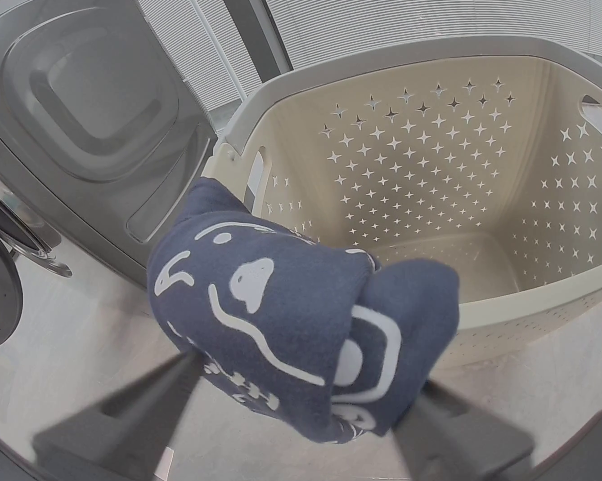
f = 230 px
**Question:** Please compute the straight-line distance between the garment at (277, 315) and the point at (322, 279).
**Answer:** 0.014 m.

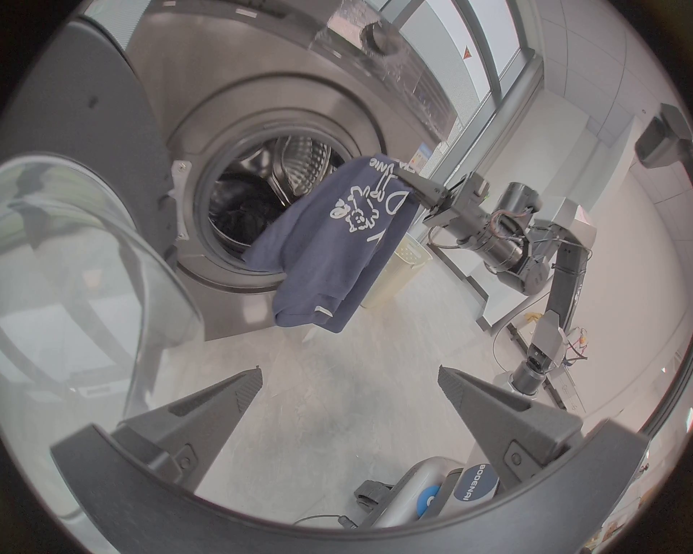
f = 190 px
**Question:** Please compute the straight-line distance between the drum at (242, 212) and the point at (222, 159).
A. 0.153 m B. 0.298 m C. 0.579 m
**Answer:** B

